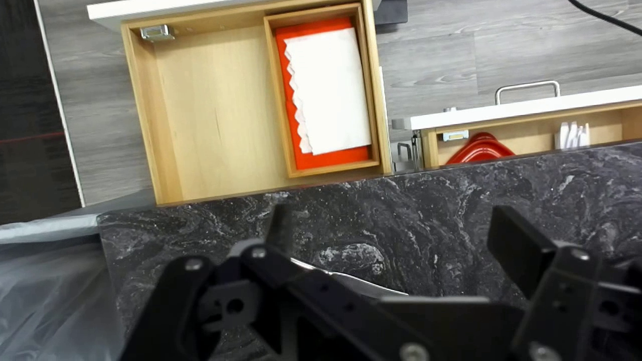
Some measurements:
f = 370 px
the spot at pixel (x=95, y=314)-the spot at pixel (x=390, y=55) closer to camera - the spot at pixel (x=95, y=314)
wooden drawer in frame - true
viewer distance to the spot at pixel (x=546, y=73) - 54 in
